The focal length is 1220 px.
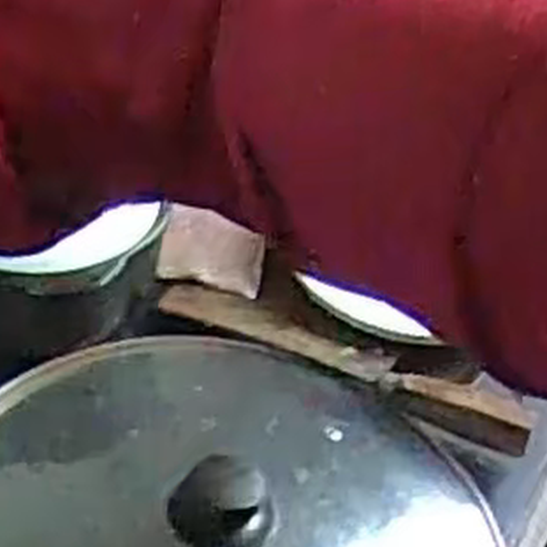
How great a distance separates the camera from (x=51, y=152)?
32.0cm

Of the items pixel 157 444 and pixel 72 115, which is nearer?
pixel 72 115

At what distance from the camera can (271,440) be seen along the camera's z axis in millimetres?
742

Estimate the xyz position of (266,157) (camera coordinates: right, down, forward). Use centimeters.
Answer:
(-0.2, -3.1, 32.8)

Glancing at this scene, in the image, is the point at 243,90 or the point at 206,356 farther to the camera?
the point at 206,356

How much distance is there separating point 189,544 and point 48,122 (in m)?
0.39

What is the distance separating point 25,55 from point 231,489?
1.323 ft

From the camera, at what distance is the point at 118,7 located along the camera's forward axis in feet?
1.00

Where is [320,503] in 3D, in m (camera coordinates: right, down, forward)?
(0.027, 0.133, 0.704)

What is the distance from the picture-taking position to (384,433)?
764 millimetres

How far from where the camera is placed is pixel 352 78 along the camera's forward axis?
318 millimetres

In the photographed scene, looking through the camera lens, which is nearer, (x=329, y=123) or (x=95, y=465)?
(x=329, y=123)

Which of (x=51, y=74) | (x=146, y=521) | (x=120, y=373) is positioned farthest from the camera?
(x=120, y=373)

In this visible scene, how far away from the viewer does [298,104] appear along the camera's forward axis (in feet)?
1.05

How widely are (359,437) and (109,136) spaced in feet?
1.54

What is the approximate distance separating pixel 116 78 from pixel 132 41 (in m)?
0.01

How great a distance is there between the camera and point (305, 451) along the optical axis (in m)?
0.74

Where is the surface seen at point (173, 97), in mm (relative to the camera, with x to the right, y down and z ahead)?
(-26, -46, 318)

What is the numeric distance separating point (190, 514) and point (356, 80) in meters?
0.39

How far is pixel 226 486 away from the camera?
0.66m

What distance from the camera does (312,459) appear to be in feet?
2.41

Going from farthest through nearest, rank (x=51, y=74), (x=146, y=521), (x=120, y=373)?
(x=120, y=373), (x=146, y=521), (x=51, y=74)

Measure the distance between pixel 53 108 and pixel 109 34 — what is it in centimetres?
2.3
